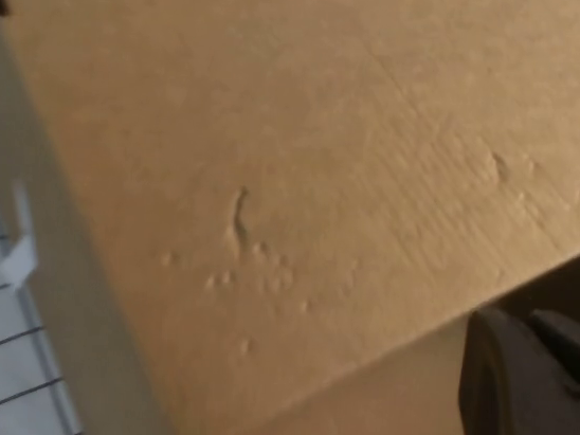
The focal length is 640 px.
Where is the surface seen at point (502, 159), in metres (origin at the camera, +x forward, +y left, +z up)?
(0.220, -0.072, 0.020)

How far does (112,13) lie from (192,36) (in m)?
0.028

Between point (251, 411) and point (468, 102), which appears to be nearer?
point (251, 411)

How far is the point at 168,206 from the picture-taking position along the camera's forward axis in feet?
0.600

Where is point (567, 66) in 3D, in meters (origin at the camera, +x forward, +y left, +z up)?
(0.253, -0.107, 0.059)

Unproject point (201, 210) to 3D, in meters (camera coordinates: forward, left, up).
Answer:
(0.184, 0.025, 0.002)

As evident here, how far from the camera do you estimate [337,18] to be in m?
0.242

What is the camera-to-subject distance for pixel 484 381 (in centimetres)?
10.3

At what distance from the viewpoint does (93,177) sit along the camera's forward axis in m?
0.184

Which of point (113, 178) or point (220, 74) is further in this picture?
point (220, 74)

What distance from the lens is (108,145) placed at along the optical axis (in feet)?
0.627

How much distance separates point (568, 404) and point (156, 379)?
10.2cm

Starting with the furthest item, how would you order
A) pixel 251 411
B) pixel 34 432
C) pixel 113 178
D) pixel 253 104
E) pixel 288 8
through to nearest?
pixel 34 432, pixel 288 8, pixel 253 104, pixel 113 178, pixel 251 411

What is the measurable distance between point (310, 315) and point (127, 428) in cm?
8.4

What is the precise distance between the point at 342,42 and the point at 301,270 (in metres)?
0.097

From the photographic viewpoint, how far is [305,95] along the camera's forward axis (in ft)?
0.713

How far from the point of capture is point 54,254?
253 mm

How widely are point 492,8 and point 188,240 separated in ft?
0.541

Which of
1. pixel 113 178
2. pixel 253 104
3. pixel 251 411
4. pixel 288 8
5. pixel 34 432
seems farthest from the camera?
pixel 34 432

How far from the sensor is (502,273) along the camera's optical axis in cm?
19.6

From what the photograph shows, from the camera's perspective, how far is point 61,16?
0.218 meters
